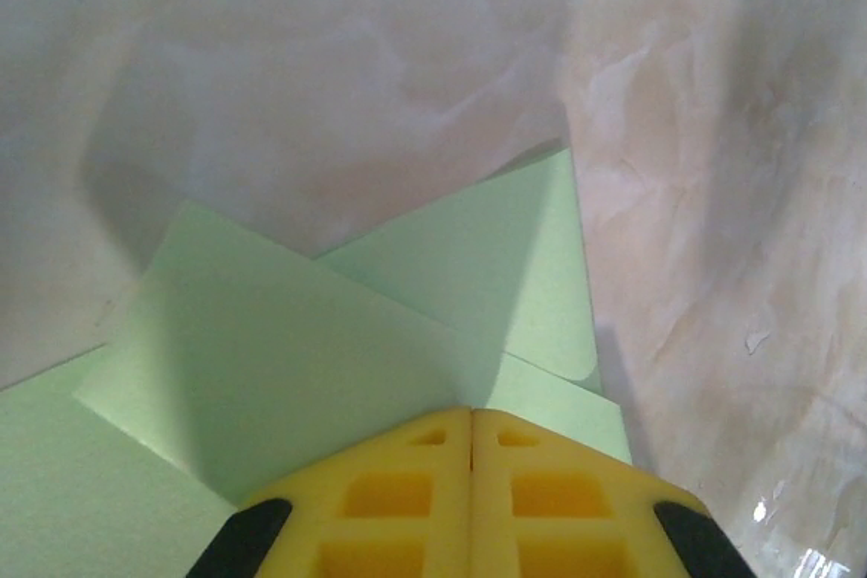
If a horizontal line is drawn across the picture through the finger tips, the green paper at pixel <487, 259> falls above it.
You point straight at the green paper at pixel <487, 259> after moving 0.2 centimetres to the right and 2.6 centimetres up.
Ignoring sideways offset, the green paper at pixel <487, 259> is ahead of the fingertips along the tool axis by 1.3 centimetres.
